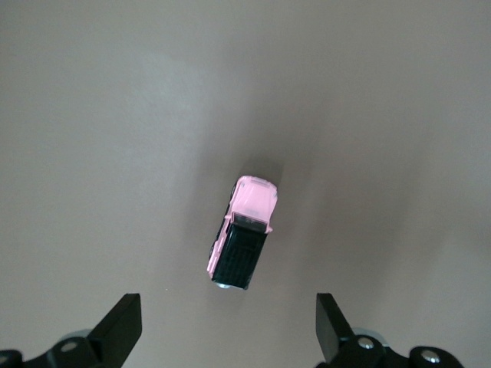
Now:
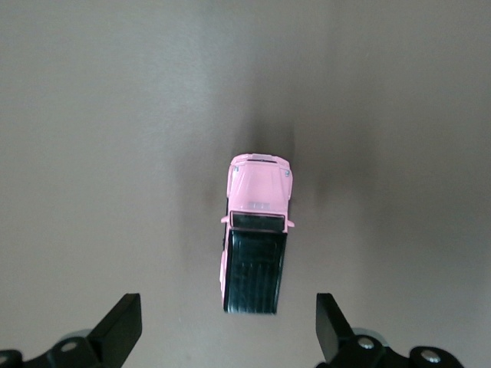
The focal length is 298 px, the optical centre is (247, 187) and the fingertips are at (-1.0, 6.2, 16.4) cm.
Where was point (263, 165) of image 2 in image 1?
[260, 186]
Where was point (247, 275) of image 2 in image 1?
[235, 257]
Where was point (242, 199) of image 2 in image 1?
[242, 206]
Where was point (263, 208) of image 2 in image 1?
[254, 215]
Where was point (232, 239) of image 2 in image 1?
[230, 230]
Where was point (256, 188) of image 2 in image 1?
[253, 200]
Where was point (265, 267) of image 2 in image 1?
[248, 253]
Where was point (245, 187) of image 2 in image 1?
[246, 198]
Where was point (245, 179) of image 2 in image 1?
[246, 193]
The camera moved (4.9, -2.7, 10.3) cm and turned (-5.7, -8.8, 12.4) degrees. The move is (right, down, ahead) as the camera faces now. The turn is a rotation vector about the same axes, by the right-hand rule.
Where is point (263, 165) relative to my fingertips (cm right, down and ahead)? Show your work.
In image 1: (260, 186)
Lens distortion: small
Without the rotation = (260, 186) rotated by (5.7, 8.8, -12.4) degrees = (303, 148)
Disparity in x = 303 - 263 = 40 px
Pixels from centre = 303 - 247 = 56 px
Depth = (focal length × move right - pixels from centre × move ahead) / disparity = (298 × 4.9 - 56 × 10.3) / 40 = (1460.2 - 576.8) / 40 = 883.4 / 40 = 22.1 cm
Right of the camera = (x - centre x) × depth / focal length = (263 - 247) × 22.1 / 298 = 1.2 cm
Down from the camera = (y - centre y) × depth / focal length = (165 - 187) × 22.1 / 298 = -1.6 cm
Offset = (right, down, depth) - fingertips = (1.2, -1.6, 22.1) - (-1.0, 6.2, 16.4) = (2.2, -7.8, 5.7) cm
Would the fingertips close on that exact spot? no
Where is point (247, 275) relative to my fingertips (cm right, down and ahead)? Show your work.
In image 1: (235, 257)
Lens distortion: small
Without the rotation = (235, 257) rotated by (5.7, 8.8, -12.4) degrees = (292, 223)
Disparity in y = 223 - 275 = -52 px
Pixels from centre = 223 - 187 = 36 px
Depth = (focal length × move down - pixels from centre × move ahead) / disparity = (298 × (-2.7) - 36 × 10.3) / (-52) = (-804.6 - 370.8) / (-52) = -1175.4 / (-52) = 22.6 cm
Right of the camera = (x - centre x) × depth / focal length = (247 - 247) × 22.6 / 298 = 0.0 cm
Down from the camera = (y - centre y) × depth / focal length = (275 - 187) × 22.6 / 298 = 6.7 cm
Offset = (right, down, depth) - fingertips = (0.0, 6.7, 22.6) - (-1.0, 6.2, 16.4) = (1.0, 0.5, 6.2) cm
Would the fingertips close on that exact spot? no
